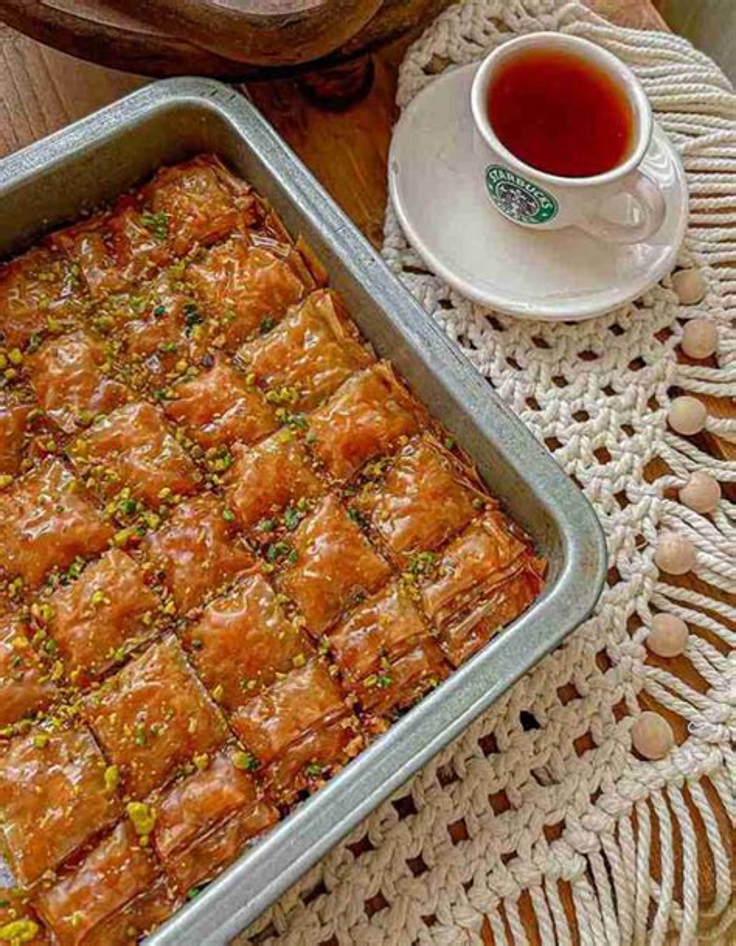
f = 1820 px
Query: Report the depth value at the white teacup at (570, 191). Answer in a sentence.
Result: From the lens, the white teacup at (570, 191) is about 677 millimeters away.
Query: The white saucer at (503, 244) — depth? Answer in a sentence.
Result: The white saucer at (503, 244) appears at a camera distance of 715 millimeters.
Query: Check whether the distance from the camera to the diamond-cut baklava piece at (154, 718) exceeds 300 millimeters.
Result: Yes.
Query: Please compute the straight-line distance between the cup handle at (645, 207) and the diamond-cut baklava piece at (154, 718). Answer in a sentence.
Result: The 3D distance between the cup handle at (645, 207) and the diamond-cut baklava piece at (154, 718) comes to 267 millimeters.
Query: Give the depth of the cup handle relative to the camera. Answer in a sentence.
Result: The camera sees the cup handle at a depth of 694 millimeters.
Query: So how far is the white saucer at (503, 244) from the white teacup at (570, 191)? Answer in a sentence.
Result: The segment joining the white saucer at (503, 244) and the white teacup at (570, 191) has a length of 46 millimeters.
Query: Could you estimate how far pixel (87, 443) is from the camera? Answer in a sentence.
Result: From the lens, pixel (87, 443) is about 666 millimeters away.
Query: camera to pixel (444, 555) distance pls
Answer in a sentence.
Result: From where the picture was taken, pixel (444, 555) is about 655 millimeters away.
